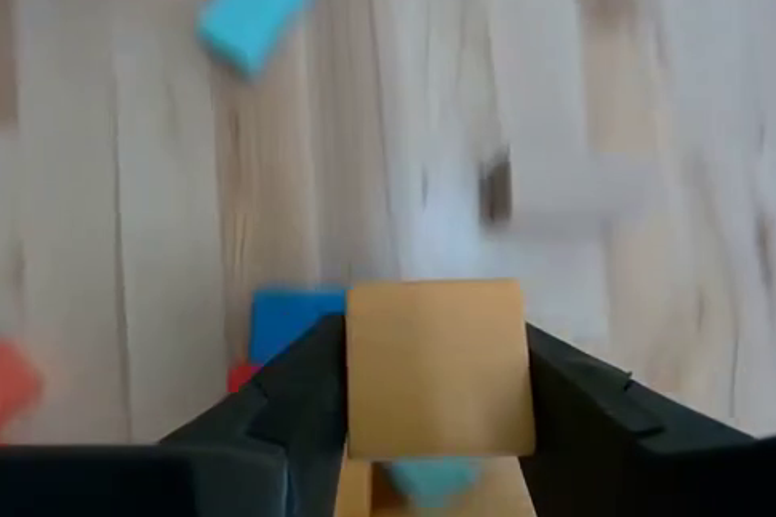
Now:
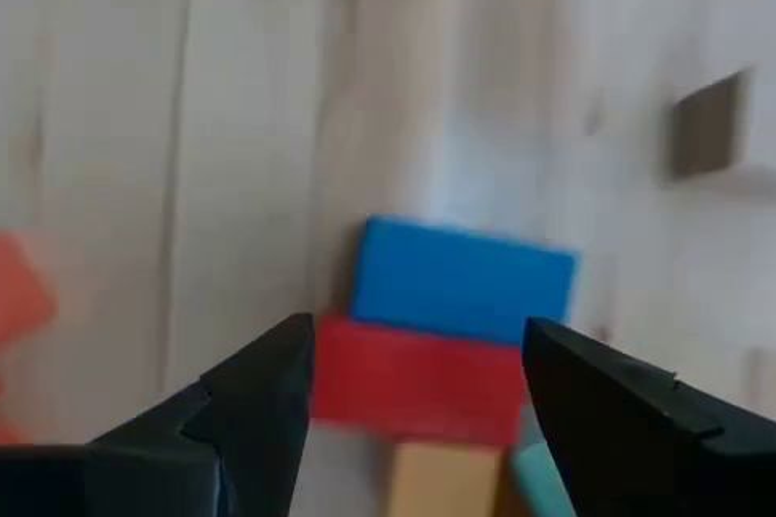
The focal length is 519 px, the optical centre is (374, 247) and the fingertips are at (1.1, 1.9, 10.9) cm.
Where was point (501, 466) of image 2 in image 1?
[373, 468]
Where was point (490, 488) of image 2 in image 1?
[370, 484]
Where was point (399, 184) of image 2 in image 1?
[285, 260]
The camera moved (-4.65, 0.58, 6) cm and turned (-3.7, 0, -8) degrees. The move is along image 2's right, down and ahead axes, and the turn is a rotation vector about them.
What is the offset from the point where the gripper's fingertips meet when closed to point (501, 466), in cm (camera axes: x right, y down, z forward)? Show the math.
Match in image 1: (373, 468)
Lens distortion: small
Corrected for the turn = (373, 468) rotated by (3.7, 0, 8) degrees = (345, 427)
Parallax in x = 345 − 501 = -156 px
Pixels from centre = 345 − 374 = -29 px
Depth = (focal length × move right − pixels from centre × move ahead) ÷ parallax = (519 × (-4.65) − (-29) × 6) ÷ (-156) = (-2413.35 − (-174)) ÷ (-156) = -2239.35 ÷ (-156) = 14.4 cm
Right of the camera = (x − centre x) × depth ÷ focal length = (501 − 374) × 14.4 ÷ 519 = 3.5 cm
Down from the camera = (y − centre y) × depth ÷ focal length = (466 − 247) × 14.4 ÷ 519 = 6.1 cm
Offset = (right, down, depth) − fingertips = (3.5, 6.1, 14.4) − (1.1, 1.9, 10.9) = (2.4, 4.2, 3.5) cm
Would closing now pinch that exact spot? no
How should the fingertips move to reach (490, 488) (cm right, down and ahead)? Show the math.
Match in image 1: (370, 484)
Lens distortion: small
Corrected for the turn = (370, 484) rotated by (3.7, 0, 8) degrees = (340, 442)
Parallax in x = 340 − 490 = -150 px
Pixels from centre = 340 − 374 = -34 px
Depth = (focal length × move right − pixels from centre × move ahead) ÷ parallax = (519 × (-4.65) − (-34) × 6) ÷ (-150) = (-2413.35 − (-204)) ÷ (-150) = -2209.35 ÷ (-150) = 14.7 cm
Right of the camera = (x − centre x) × depth ÷ focal length = (490 − 374) × 14.7 ÷ 519 = 3.3 cm
Down from the camera = (y − centre y) × depth ÷ focal length = (488 − 247) × 14.7 ÷ 519 = 6.8 cm
Offset = (right, down, depth) − fingertips = (3.3, 6.8, 14.7) − (1.1, 1.9, 10.9) = (2.2, 4.9, 3.8) cm
Would closing now pinch that exact spot? no
